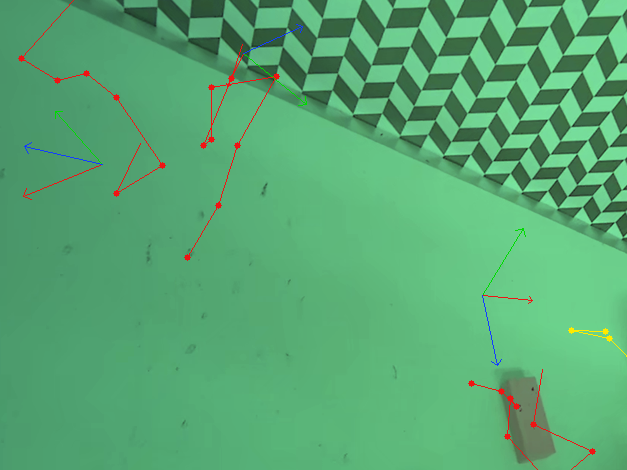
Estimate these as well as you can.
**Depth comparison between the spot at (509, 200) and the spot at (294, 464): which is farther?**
spot at (509, 200)

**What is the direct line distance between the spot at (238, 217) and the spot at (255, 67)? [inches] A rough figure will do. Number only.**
6

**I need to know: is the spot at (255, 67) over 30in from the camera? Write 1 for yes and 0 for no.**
0

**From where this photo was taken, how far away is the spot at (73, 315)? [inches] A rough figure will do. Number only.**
15

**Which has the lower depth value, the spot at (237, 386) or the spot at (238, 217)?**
spot at (237, 386)

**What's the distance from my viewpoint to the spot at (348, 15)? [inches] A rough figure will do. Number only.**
18

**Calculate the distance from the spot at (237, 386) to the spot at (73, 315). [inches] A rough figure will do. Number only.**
4

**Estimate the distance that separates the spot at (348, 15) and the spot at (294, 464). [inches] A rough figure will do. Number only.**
13

